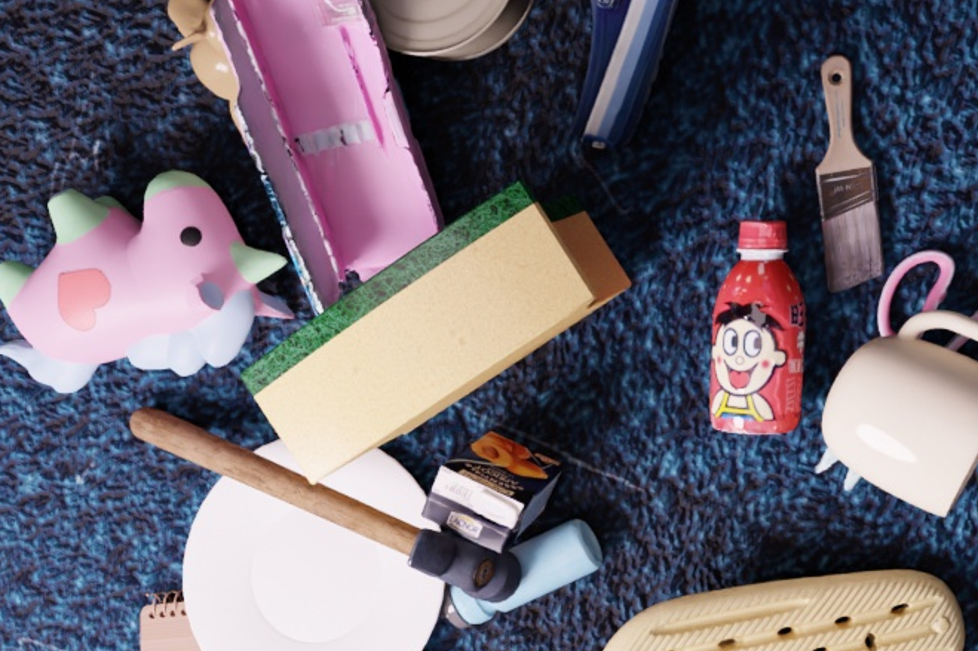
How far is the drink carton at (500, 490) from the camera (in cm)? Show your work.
Edges: (441, 466), (540, 513)
True span across the line of sight ≈ 7.5 cm
Apparent span = √((540 − 441)² + (513 − 466)²) = 110 px
Focal length ≈ 1360 px
Depth = focal length × true span ÷ apparent span = 1360 × 7.5 ÷ 110 = 92.7 cm
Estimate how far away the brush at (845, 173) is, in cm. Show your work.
Edges: (831, 56), (857, 285)
True span across the line of sight ≈ 15.1 cm
Apparent span = √((857 − 831)² + (285 − 56)²) = 230 px
Depth = focal length × true span ÷ apparent span = 1360 × 15.1 ÷ 230 = 89.3 cm
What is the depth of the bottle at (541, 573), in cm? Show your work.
Edges: (444, 611), (597, 540)
True span across the line of sight ≈ 12.3 cm
Apparent span = √((597 − 444)² + (611 − 540)²) = 169 px
Depth = focal length × true span ÷ apparent span = 1360 × 12.3 ÷ 169 = 99.0 cm
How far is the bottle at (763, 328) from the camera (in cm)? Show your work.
Edges: (761, 220), (755, 435)
True span across the line of sight ≈ 14.2 cm
Apparent span = √((761 − 755)² + (435 − 220)²) = 215 px
Depth = focal length × true span ÷ apparent span = 1360 × 14.2 ÷ 215 = 89.8 cm
